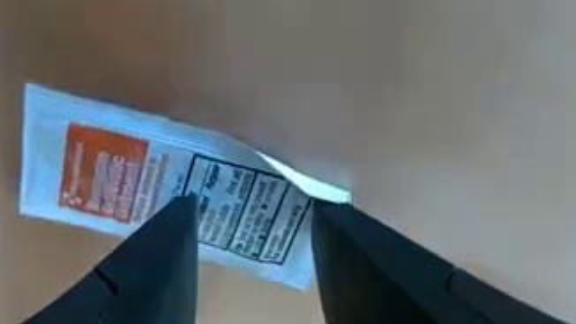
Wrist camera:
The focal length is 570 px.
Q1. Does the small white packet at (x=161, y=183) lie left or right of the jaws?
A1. Easy: left.

